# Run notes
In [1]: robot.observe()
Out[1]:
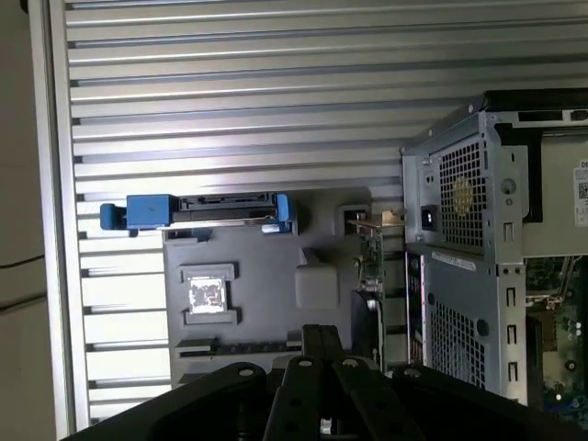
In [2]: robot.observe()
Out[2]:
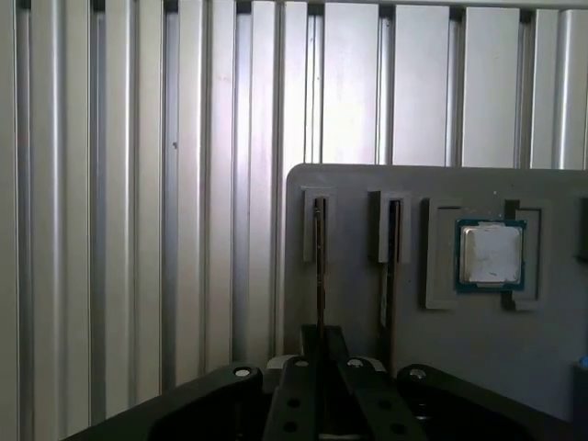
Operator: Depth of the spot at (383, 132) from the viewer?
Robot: 20.0 centimetres
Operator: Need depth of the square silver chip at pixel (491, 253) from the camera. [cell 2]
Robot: 18.3 centimetres
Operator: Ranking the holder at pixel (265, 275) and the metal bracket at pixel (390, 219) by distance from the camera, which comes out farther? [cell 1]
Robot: The holder
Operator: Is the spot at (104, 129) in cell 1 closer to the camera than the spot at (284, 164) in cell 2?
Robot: No
